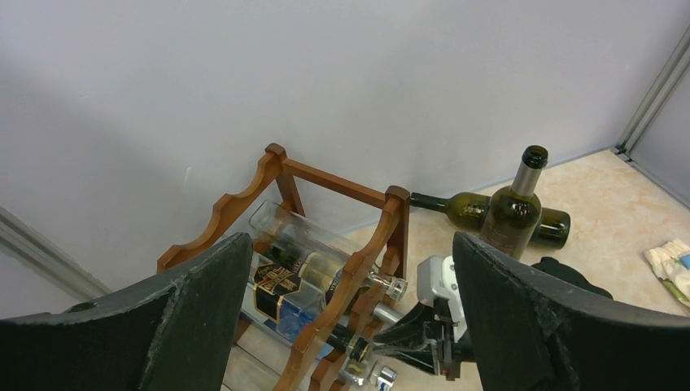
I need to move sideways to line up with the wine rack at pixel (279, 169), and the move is 110mm to the left.
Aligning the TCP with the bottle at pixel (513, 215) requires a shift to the right.
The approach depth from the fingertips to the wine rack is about 300mm.
